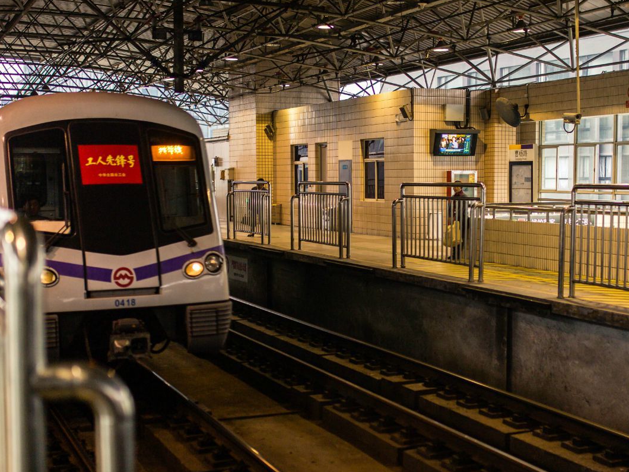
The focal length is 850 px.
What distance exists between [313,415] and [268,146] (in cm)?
1837

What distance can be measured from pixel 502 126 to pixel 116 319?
1463 cm

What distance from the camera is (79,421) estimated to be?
902 centimetres

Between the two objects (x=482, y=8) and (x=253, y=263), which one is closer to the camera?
(x=253, y=263)

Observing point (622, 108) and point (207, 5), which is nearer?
point (622, 108)

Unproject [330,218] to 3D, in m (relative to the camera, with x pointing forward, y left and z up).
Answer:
(14.78, -0.28, 0.30)

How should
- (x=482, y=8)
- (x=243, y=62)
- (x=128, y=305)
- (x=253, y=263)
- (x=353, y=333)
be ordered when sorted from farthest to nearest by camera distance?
(x=243, y=62) → (x=482, y=8) → (x=253, y=263) → (x=353, y=333) → (x=128, y=305)

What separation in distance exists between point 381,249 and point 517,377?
20.3 feet

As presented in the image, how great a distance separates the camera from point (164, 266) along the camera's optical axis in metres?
8.47

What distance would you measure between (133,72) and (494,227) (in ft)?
81.1

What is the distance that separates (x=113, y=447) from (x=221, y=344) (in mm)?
7432

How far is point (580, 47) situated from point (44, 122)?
26.8 meters

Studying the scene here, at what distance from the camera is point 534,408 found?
8.69m

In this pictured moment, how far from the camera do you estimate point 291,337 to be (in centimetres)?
1342

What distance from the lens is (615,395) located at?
853cm

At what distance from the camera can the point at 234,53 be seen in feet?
77.9

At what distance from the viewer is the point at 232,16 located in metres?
26.8

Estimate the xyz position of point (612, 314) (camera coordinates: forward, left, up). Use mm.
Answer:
(8333, -2943, -780)

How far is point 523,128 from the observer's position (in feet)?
69.1

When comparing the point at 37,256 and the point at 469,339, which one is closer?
the point at 37,256

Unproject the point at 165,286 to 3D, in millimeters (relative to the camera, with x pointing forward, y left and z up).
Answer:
(8441, 1470, -499)

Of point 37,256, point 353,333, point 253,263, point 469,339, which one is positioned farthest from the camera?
point 253,263

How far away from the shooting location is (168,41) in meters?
26.3
